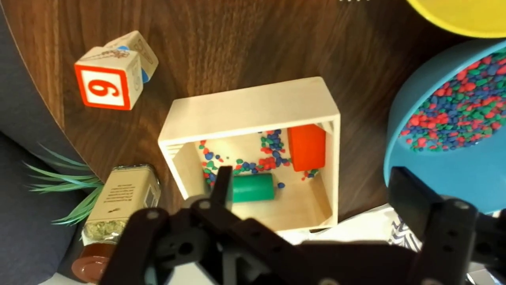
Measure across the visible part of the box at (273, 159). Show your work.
Physical span ≈ 12.9 cm
Endpoints: (173, 176), (339, 149)
Apparent span = √((339 − 173)² + (176 − 149)²) = 168 px
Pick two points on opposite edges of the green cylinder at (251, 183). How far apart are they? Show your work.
Physical span ≈ 2.7 cm
Endpoints: (251, 174), (253, 200)
Apparent span = √((253 − 251)² + (200 − 174)²) = 26 px
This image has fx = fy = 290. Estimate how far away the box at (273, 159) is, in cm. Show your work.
Distance = focal length × physical span / apparent span = 290 × 12.9 / 168 = 22.3 cm
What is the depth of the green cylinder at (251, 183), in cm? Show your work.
Distance = focal length × physical span / apparent span = 290 × 2.7 / 26 = 30.1 cm
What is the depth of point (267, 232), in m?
0.09
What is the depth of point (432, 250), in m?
0.08
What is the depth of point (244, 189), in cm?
29.5
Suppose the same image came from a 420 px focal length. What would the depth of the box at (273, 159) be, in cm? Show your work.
Distance = focal length × physical span / apparent span = 420 × 12.9 / 168 = 32.2 cm
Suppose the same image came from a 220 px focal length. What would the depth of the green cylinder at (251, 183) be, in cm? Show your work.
Distance = focal length × physical span / apparent span = 220 × 2.7 / 26 = 22.8 cm
